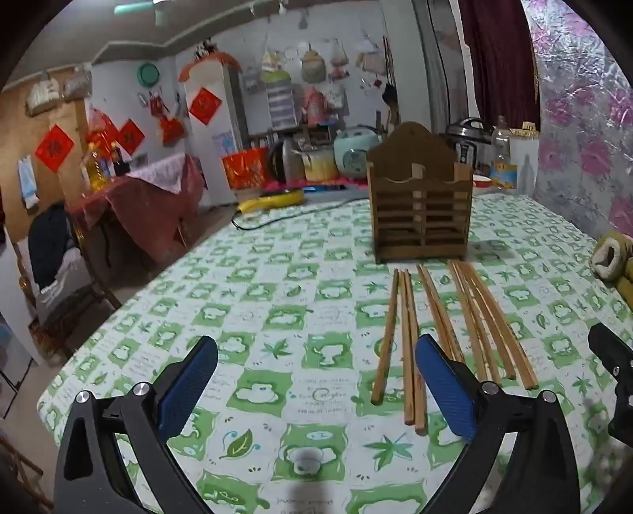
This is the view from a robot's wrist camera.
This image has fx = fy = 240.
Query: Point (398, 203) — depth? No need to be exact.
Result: Somewhere near 29 cm.
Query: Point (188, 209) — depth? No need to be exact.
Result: Somewhere near 177 cm.
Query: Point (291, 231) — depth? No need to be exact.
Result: Somewhere near 50 cm.
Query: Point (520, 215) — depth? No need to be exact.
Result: Somewhere near 44 cm.
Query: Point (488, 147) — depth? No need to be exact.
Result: Somewhere near 73 cm.
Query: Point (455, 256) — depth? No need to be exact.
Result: Somewhere near 32 cm.
